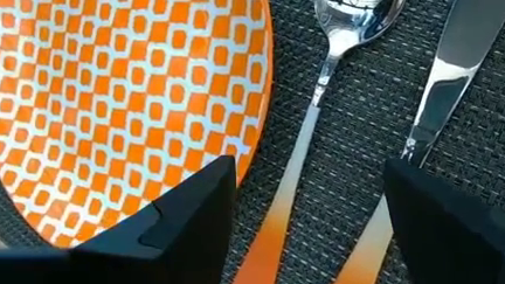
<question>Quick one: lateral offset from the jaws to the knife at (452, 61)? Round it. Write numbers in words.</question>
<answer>right by six centimetres</answer>
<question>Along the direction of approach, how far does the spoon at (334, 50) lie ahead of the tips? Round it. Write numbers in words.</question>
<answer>six centimetres</answer>
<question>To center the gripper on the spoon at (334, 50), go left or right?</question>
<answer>right</answer>
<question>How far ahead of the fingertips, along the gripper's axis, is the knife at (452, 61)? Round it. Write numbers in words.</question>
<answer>five centimetres</answer>
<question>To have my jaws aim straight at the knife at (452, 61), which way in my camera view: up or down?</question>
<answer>up</answer>
